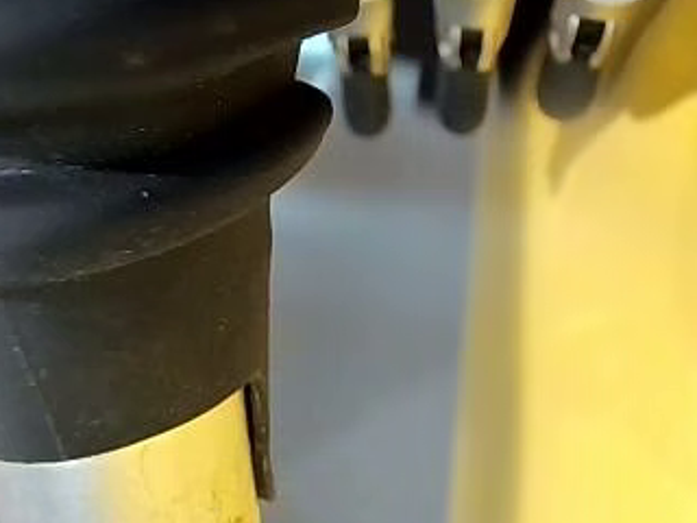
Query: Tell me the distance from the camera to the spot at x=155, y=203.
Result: 6.2 cm
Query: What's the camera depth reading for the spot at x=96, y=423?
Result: 7.9 cm
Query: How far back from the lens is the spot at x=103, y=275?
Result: 6.8 cm
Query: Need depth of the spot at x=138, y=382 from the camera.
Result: 7.9 cm
